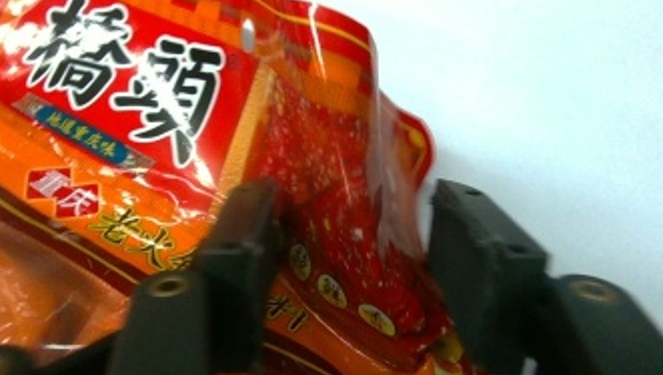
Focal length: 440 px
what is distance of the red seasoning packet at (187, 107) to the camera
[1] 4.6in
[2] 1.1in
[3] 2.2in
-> 1
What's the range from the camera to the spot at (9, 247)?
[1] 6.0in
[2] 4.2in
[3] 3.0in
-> 2
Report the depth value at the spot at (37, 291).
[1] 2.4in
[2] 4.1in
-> 2
